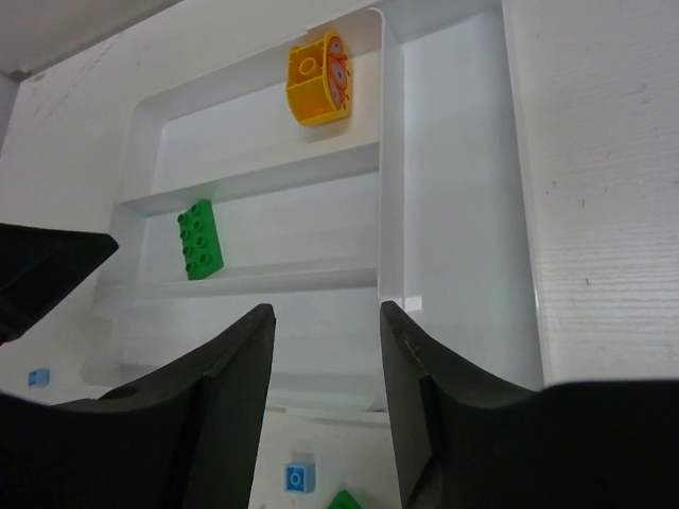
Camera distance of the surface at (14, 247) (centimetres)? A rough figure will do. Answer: 23 cm
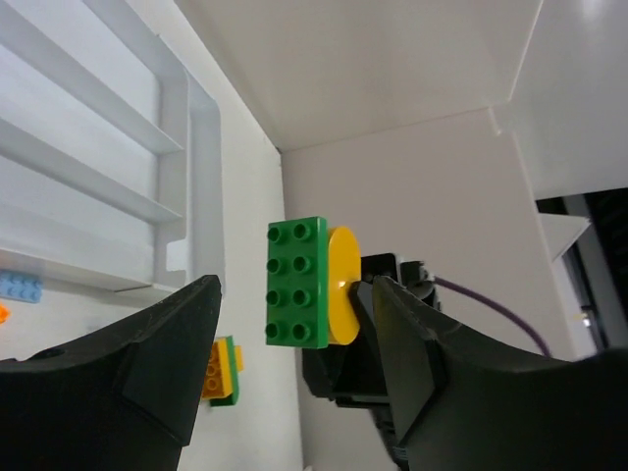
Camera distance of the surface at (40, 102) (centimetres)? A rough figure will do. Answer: 29 cm
